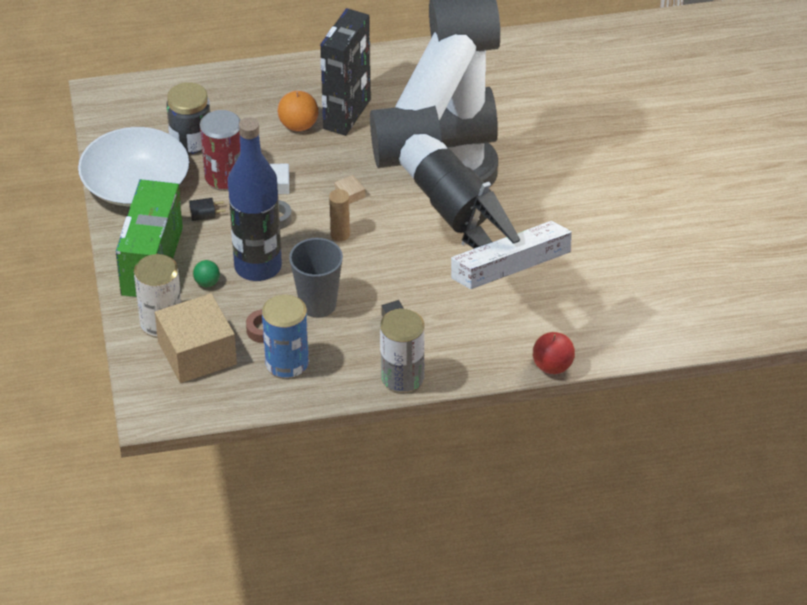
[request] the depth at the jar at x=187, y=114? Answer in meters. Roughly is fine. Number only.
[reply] 4.2
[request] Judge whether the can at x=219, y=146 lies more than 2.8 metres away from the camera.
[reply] Yes.
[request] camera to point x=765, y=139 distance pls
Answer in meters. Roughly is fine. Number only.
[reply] 4.3
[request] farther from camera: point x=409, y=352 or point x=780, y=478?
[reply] point x=780, y=478
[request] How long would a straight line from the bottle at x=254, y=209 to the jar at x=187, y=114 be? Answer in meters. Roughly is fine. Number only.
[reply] 0.3
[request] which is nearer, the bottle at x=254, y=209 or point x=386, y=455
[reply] bottle at x=254, y=209
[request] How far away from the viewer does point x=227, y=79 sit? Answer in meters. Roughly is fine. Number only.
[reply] 4.4
